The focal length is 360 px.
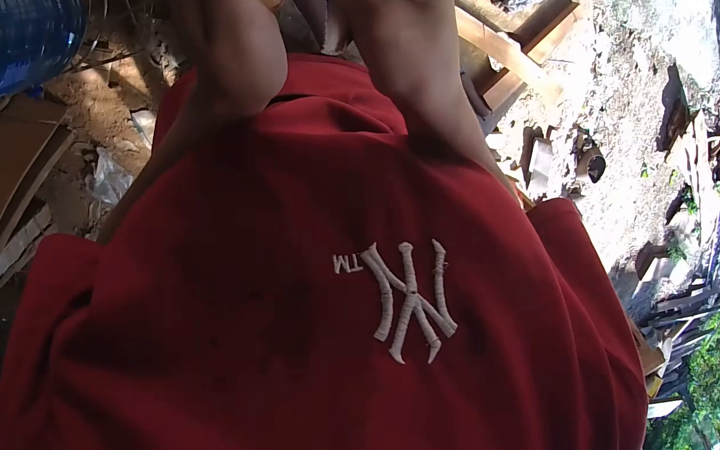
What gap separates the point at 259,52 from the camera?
0.420ft

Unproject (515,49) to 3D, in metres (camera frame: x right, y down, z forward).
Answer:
(0.332, -0.346, 0.606)

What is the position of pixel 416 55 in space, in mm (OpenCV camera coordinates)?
(28, -74, 143)

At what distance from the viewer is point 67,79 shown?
954 mm

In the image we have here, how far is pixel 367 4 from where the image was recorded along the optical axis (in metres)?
0.13

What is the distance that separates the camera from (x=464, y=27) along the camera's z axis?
1.830 feet

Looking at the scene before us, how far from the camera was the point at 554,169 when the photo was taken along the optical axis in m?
1.73

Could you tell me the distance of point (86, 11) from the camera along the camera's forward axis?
460mm

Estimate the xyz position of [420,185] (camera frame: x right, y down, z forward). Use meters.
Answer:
(0.031, -0.020, 0.177)

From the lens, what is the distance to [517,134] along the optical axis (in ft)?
5.00

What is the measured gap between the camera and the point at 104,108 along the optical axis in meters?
1.06

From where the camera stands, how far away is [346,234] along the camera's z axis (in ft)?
0.52
